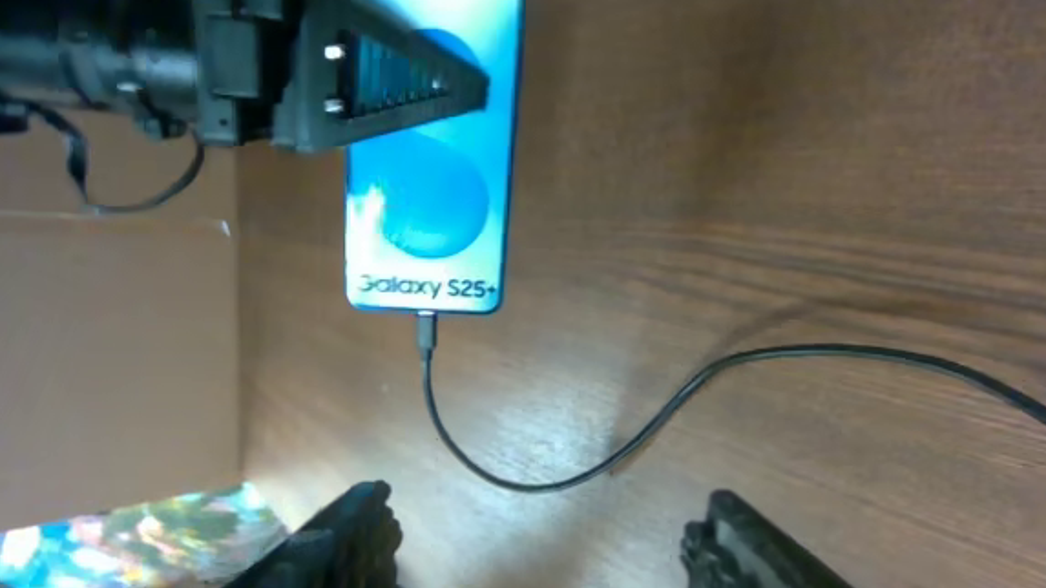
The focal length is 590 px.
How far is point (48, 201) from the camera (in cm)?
73.2
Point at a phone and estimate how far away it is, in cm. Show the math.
Position in the image: (428, 214)
Opposite edges: (362, 141), (512, 142)
Size in the image = √((512 − 362)² + (142 − 141)²) = 150 px
Actual size ≈ 6.1 cm
Distance from the camera = focal length × actual size / size in the image = 590 × 6.1 / 150 = 24.0 cm
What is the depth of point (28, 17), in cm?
21.6
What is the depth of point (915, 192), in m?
0.22
